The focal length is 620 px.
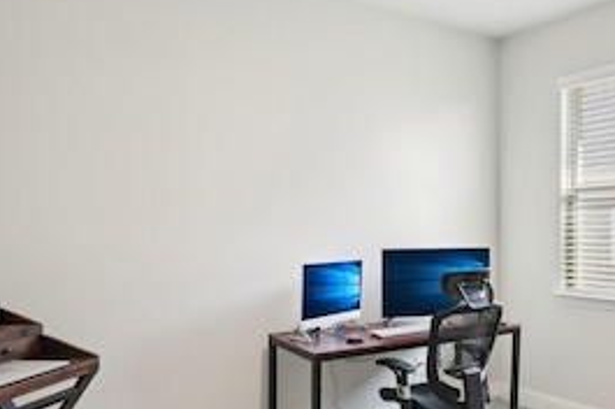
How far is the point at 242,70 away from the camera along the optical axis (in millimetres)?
3480

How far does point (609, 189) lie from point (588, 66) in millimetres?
791

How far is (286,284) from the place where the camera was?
354cm

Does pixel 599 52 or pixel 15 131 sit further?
pixel 599 52

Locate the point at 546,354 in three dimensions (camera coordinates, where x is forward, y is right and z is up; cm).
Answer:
(388, 162, -101)

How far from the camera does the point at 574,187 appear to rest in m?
3.77

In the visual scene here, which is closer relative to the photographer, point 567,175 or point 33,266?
point 33,266

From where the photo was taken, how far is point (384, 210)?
3.89 m

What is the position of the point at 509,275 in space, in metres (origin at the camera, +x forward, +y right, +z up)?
(4.23, 1.47, -0.51)

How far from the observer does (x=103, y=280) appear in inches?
123

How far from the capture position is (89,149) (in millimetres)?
3118

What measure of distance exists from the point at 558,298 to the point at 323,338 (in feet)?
5.33

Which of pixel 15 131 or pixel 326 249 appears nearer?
pixel 15 131

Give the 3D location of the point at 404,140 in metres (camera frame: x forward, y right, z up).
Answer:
(3.98, 0.66, 0.41)

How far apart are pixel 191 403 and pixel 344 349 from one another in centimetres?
85

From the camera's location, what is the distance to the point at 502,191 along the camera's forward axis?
4322 mm

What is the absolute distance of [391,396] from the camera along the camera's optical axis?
9.85ft

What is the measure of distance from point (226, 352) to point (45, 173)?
47.2 inches

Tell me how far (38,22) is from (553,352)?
3.36 m

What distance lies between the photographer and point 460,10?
3852 millimetres

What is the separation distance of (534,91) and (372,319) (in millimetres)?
1903
